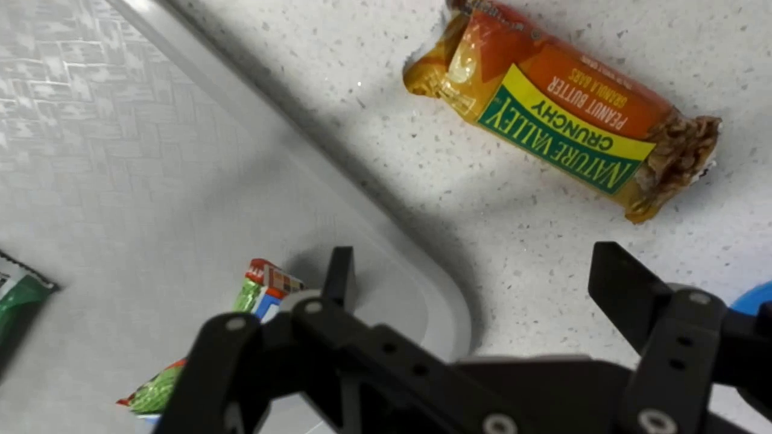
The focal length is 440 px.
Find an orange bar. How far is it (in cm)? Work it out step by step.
Position in the image: (561, 102)
Endpoints: (443, 34), (695, 181)
Span in pixels = √((695 − 443)² + (181 − 34)²) = 292 px
Real span ≈ 11.8 cm
Depth = focal length × real span / span in pixels = 440 × 11.8 / 292 = 17.8 cm
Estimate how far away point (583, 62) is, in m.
0.158
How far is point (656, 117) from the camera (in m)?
0.166
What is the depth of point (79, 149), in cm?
19.5
